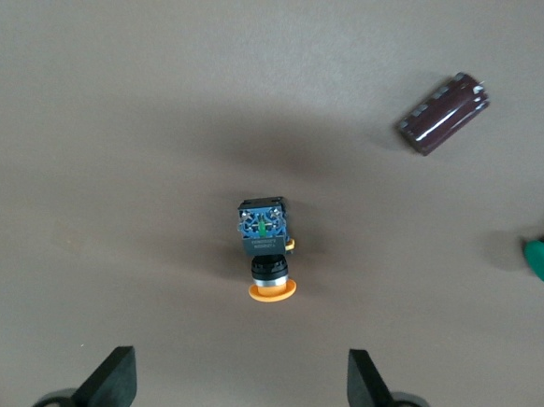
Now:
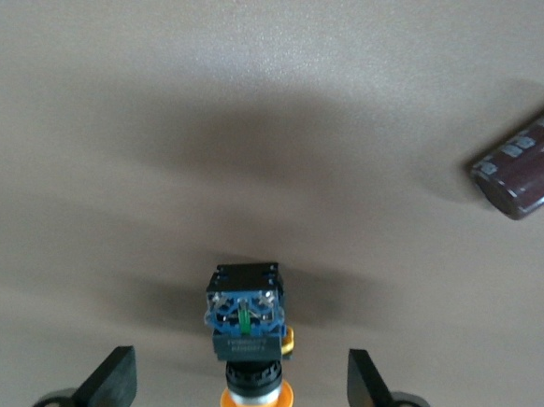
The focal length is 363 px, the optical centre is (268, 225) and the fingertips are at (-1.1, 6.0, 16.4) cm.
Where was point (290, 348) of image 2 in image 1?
[291, 248]
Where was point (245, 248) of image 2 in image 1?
[261, 188]
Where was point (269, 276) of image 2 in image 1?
[276, 202]
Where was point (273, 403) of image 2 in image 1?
[282, 286]
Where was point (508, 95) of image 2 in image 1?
[416, 80]
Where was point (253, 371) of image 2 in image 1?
[268, 263]
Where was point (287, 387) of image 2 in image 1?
[292, 281]
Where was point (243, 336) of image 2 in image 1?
[261, 237]
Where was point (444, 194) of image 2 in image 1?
[385, 145]
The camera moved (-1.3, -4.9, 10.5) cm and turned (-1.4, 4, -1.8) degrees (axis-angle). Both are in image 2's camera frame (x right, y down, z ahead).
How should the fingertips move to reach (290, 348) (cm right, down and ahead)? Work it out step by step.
In image 1: (291, 248)
Lens distortion: small
Corrected for the turn = (291, 248) rotated by (1.4, -4, 1.8) degrees = (265, 239)
Parallax in y = 239 - 348 = -109 px
Pixels from centre = 239 - 225 = 14 px
Depth = (focal length × move down - pixels from centre × move ahead) / parallax = (363 × (-4.9) - 14 × 10.5) / (-109) = (-1778.7 - 147) / (-109) = -1925.7 / (-109) = 17.7 cm
Right of the camera = (x - centre x) × depth / focal length = (290 - 268) × 17.7 / 363 = 1.1 cm
Down from the camera = (y - centre y) × depth / focal length = (348 - 225) × 17.7 / 363 = 6.0 cm
From the fingertips = (right, down, depth) - fingertips = (1.1, 6.0, 17.7) - (-1.1, 6.0, 16.4) = (2.2, 0.0, 1.3) cm
Is that point where the fingertips would close? maybe
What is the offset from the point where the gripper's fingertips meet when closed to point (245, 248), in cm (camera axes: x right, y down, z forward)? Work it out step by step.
In image 1: (261, 188)
Lens distortion: small
Corrected for the turn = (261, 188) rotated by (1.4, -4, 1.8) degrees = (237, 178)
Parallax in y = 178 - 248 = -70 px
Pixels from centre = 178 - 225 = -47 px
Depth = (focal length × move down - pixels from centre × move ahead) / parallax = (363 × (-4.9) - (-47) × 10.5) / (-70) = (-1778.7 - (-493.5)) / (-70) = -1285.2 / (-70) = 18.4 cm
Right of the camera = (x - centre x) × depth / focal length = (245 - 268) × 18.4 / 363 = -1.2 cm
Down from the camera = (y - centre y) × depth / focal length = (248 - 225) × 18.4 / 363 = 1.2 cm
From the fingertips = (right, down, depth) - fingertips = (-1.2, 1.2, 18.4) - (-1.1, 6.0, 16.4) = (-0.1, -4.8, 2.0) cm
Is that point where the fingertips would close? no
